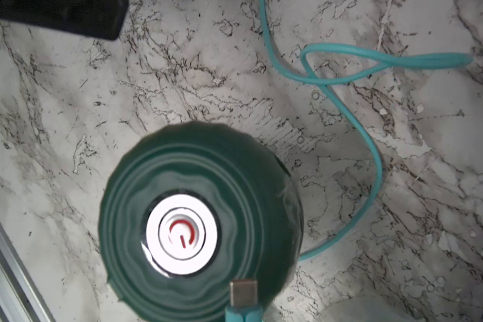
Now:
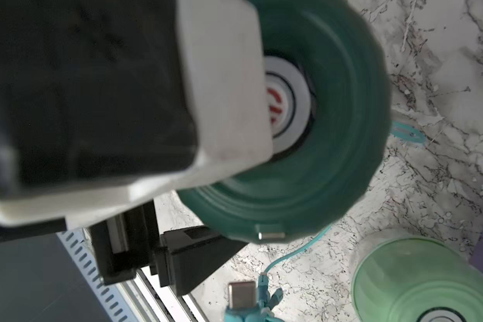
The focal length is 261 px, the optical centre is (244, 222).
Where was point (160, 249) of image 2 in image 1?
moved
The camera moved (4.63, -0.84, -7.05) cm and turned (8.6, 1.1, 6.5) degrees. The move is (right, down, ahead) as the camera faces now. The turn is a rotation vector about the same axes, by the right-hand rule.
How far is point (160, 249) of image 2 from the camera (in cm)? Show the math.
Match in image 1: it moved, so can't triangulate
Depth by eye ≈ 13.9 cm
